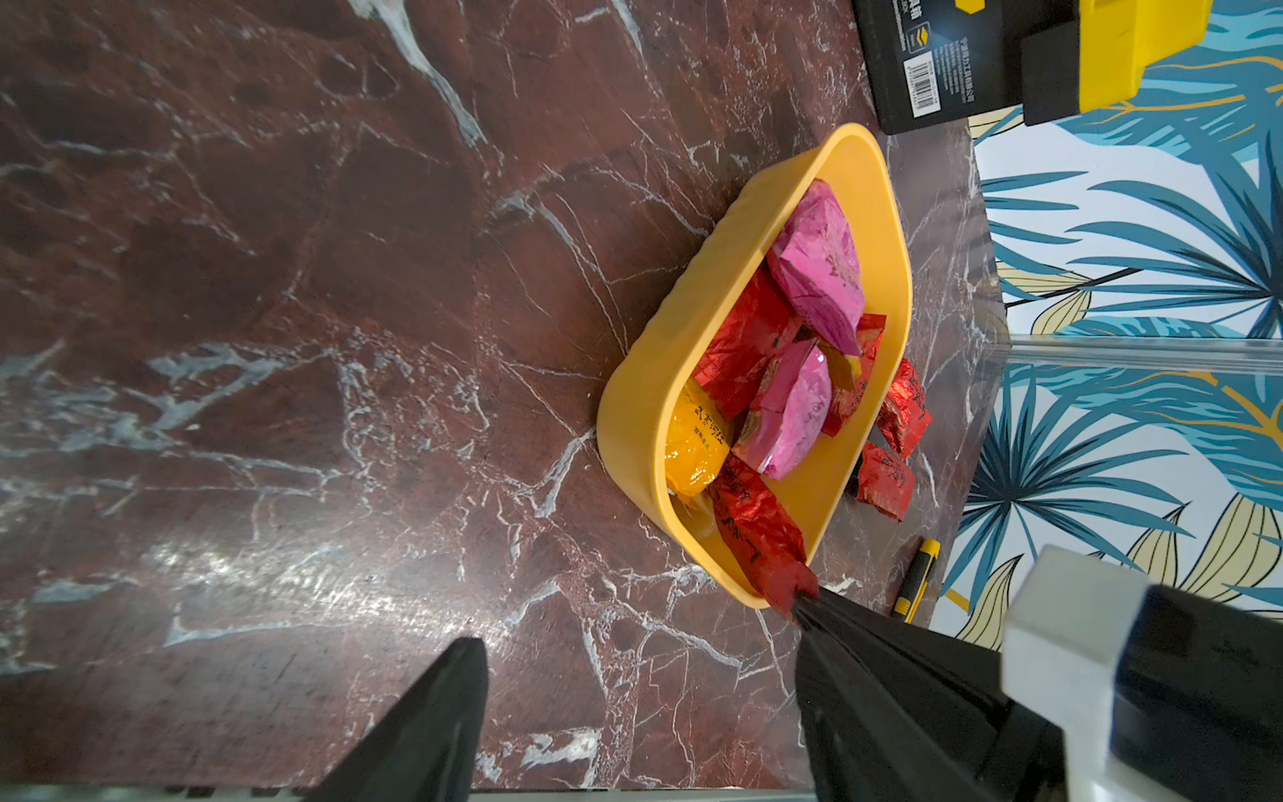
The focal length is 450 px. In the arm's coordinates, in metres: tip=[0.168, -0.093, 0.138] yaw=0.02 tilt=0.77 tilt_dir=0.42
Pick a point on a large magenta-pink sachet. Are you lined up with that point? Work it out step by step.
Large magenta-pink sachet: at (812, 260)
Where the gripper would land if lowered vertically: (435, 480)
Gap right in the image: about 0.135 m
Gap up in the image: about 0.085 m
Image right, in the arm's axes = (cos(yaw), sin(yaw)) = (cos(0.02), sin(0.02)) = (1.000, 0.020)
Image up, in the arm's axes = (-sin(yaw), cos(yaw)) = (-0.020, 1.000)
Move = gap right * image right + gap up * image up = 0.135 * (1.000, 0.020) + 0.085 * (-0.020, 1.000) = (0.133, 0.088) m
New position = tip + move = (0.168, -0.093) + (0.133, 0.088) = (0.301, -0.005) m
Length of the move = sqrt(0.133^2 + 0.088^2) = 0.159 m
Lined up (within 0.02 m)? 0.159 >= 0.02, so no
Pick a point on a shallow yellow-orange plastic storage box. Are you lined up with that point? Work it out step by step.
Shallow yellow-orange plastic storage box: at (639, 396)
Where the gripper would land if lowered vertically: (435, 480)
Gap right in the image: about 0.076 m
Gap up in the image: about 0.030 m
Image right, in the arm's axes = (cos(yaw), sin(yaw)) = (cos(0.02), sin(0.02)) = (1.000, 0.020)
Image up, in the arm's axes = (-sin(yaw), cos(yaw)) = (-0.020, 1.000)
Move = gap right * image right + gap up * image up = 0.076 * (1.000, 0.020) + 0.030 * (-0.020, 1.000) = (0.075, 0.032) m
New position = tip + move = (0.168, -0.093) + (0.075, 0.032) = (0.243, -0.061) m
Length of the move = sqrt(0.075^2 + 0.032^2) = 0.082 m
Lined up (within 0.02 m)? 0.082 >= 0.02, so no
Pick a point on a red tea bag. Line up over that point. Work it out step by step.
Red tea bag: at (759, 530)
Where the gripper would land if lowered vertically: (435, 480)
Gap right in the image: about 0.127 m
Gap up in the image: about -0.035 m
Image right, in the arm's axes = (cos(yaw), sin(yaw)) = (cos(0.02), sin(0.02)) = (1.000, 0.020)
Image up, in the arm's axes = (-sin(yaw), cos(yaw)) = (-0.020, 1.000)
Move = gap right * image right + gap up * image up = 0.127 * (1.000, 0.020) + (-0.035) * (-0.020, 1.000) = (0.128, -0.032) m
New position = tip + move = (0.168, -0.093) + (0.128, -0.032) = (0.296, -0.125) m
Length of the move = sqrt(0.128^2 + (-0.032)^2) = 0.132 m
Lined up before the move (within 0.02 m)? 0.132 >= 0.02, so no
